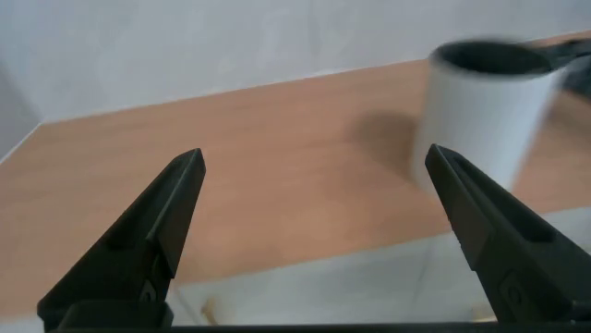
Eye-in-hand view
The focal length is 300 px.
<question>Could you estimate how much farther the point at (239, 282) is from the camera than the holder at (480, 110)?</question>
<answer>About 7.7 cm</answer>
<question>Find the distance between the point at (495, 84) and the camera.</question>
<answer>About 31.0 cm</answer>
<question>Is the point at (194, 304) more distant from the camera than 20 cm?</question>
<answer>Yes</answer>
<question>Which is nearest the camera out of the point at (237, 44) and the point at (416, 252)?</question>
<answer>The point at (416, 252)</answer>
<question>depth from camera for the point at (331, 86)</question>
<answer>About 76.2 cm</answer>
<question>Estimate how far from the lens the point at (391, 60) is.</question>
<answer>About 84.8 cm</answer>
